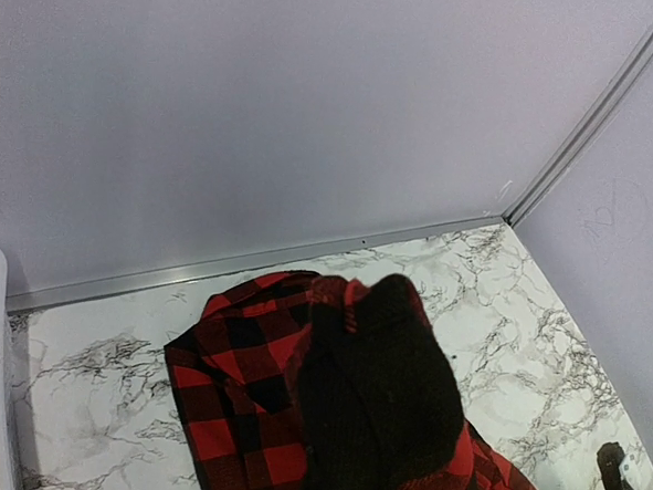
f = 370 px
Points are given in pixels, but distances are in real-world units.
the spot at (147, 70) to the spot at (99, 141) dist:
7.4 centimetres
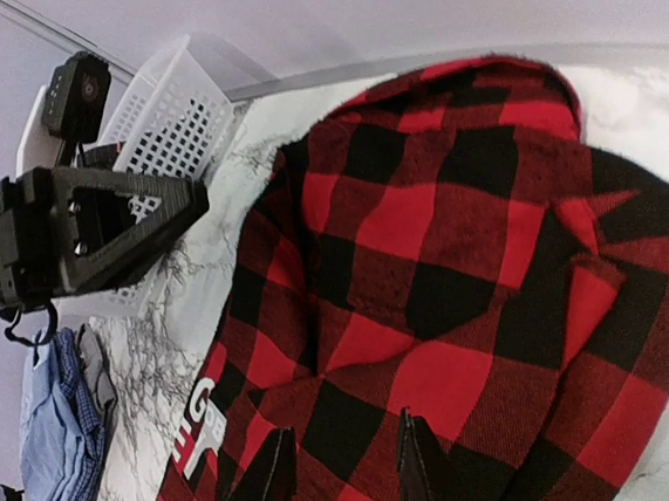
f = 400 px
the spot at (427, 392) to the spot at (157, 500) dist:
27.5 centimetres
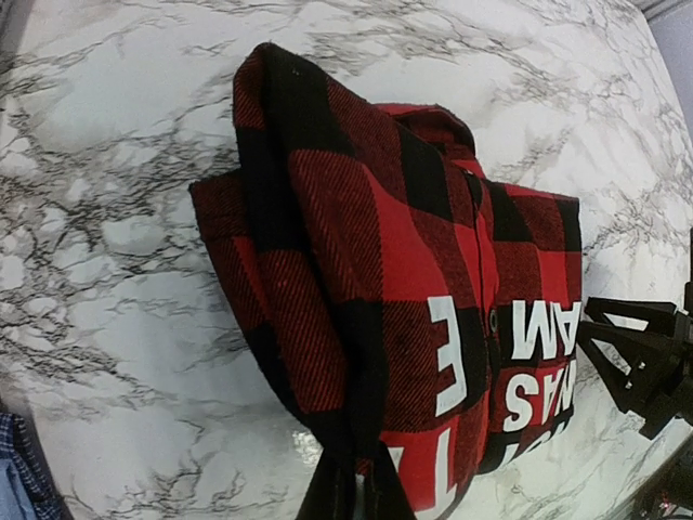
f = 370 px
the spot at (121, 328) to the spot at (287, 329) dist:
15.0 centimetres
